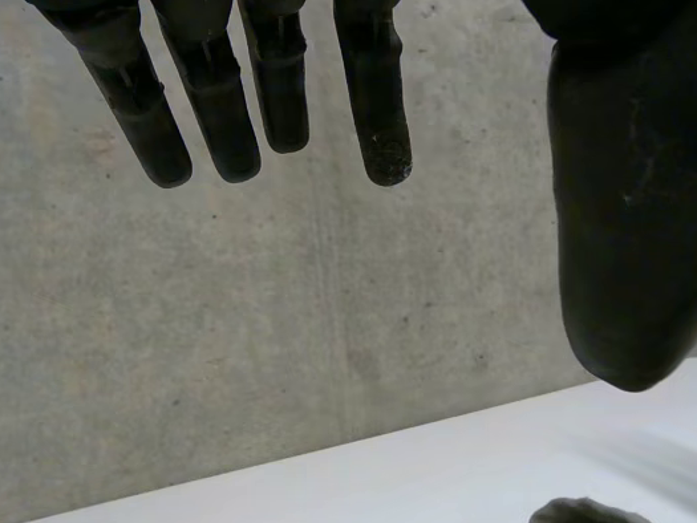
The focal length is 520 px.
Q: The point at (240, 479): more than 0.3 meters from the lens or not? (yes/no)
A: Yes
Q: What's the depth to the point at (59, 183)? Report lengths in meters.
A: 0.588 meters
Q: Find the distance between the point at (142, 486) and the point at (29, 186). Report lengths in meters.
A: 0.365 meters
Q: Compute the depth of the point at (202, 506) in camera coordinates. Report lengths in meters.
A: 0.569 meters
